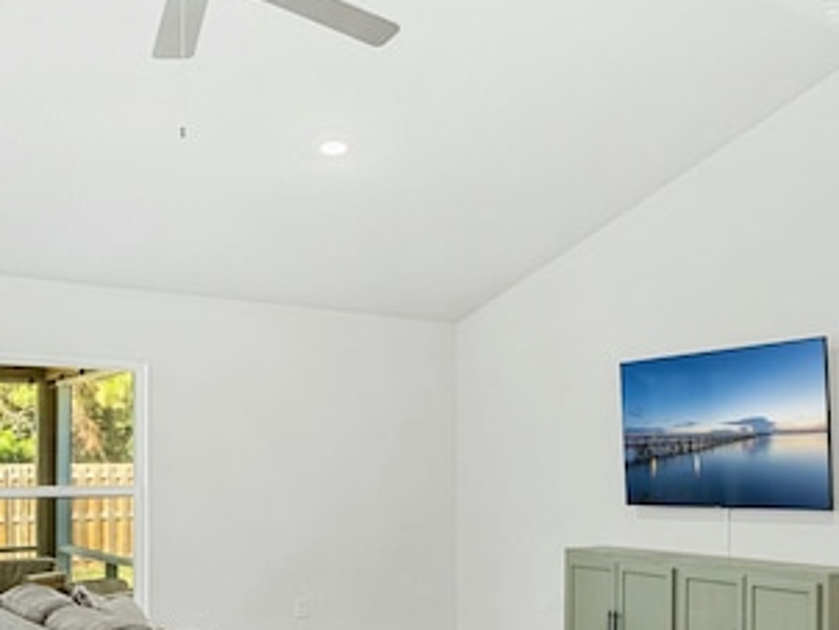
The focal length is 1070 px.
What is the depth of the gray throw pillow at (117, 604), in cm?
386.0
